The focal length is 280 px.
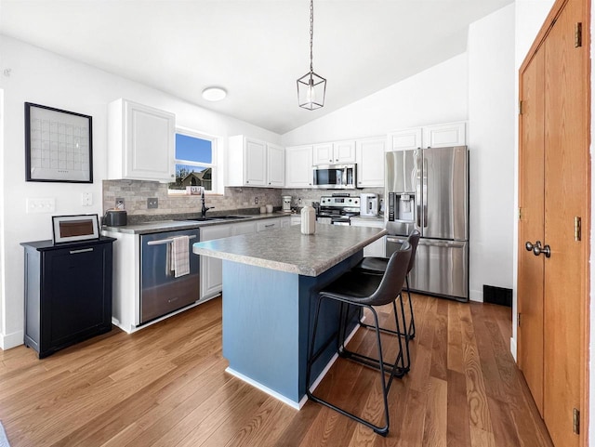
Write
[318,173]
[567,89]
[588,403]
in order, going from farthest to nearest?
[318,173] > [567,89] > [588,403]

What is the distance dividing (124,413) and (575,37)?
289 centimetres

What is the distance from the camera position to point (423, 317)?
115 inches

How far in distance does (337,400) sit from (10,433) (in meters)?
1.76

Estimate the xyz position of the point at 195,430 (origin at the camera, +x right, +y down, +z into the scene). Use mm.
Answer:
(-541, 1102, 1491)

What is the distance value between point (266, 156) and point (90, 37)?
2684mm

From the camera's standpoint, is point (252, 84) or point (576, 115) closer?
point (576, 115)

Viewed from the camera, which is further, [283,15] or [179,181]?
[179,181]

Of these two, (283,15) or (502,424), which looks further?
(283,15)

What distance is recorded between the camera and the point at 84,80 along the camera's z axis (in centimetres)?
266

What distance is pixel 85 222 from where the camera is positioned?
99.4 inches

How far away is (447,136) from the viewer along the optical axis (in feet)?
11.7

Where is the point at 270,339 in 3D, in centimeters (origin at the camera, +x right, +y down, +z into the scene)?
(-17, 72, 174)

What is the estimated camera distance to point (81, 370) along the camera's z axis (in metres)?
2.01

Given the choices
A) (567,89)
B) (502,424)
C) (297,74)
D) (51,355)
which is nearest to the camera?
(567,89)

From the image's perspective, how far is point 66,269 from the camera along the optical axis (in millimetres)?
2270

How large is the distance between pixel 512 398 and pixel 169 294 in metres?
2.87

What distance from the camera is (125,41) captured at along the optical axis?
248 centimetres

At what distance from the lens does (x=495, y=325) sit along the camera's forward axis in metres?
2.70

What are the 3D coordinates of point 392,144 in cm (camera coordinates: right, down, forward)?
(134, -111, 394)

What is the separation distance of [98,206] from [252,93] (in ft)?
7.77

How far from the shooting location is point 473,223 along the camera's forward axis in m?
3.38

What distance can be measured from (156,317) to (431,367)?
8.13 ft
